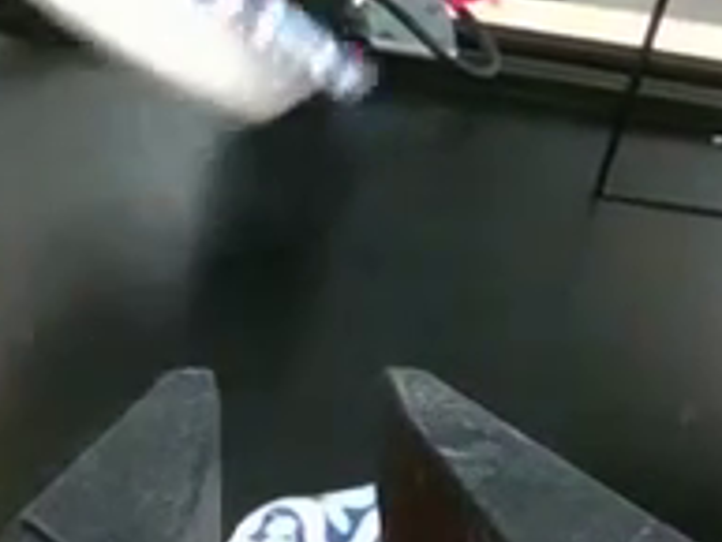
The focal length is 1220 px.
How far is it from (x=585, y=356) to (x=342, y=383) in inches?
4.34

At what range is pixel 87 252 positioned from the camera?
0.52 m

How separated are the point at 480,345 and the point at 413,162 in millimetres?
169

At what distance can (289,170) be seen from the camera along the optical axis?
0.62 m

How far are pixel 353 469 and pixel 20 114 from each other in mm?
301

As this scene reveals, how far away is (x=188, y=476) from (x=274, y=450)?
351 mm

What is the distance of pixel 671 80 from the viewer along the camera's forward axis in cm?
78.9

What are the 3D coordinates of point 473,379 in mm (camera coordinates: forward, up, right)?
(489, -43, 42)

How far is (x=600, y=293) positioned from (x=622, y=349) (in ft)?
0.14

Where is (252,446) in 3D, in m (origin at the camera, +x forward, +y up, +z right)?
(0.428, -0.062, -0.039)

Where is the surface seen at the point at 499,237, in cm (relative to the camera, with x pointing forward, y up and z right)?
(59.7, 1.6, 6.4)

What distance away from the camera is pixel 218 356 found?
0.47m

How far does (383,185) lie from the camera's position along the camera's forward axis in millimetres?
622

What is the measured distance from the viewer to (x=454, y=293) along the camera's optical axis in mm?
544

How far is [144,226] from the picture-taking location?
0.55 metres

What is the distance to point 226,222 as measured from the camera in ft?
1.84

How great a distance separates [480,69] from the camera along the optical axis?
72.3 centimetres
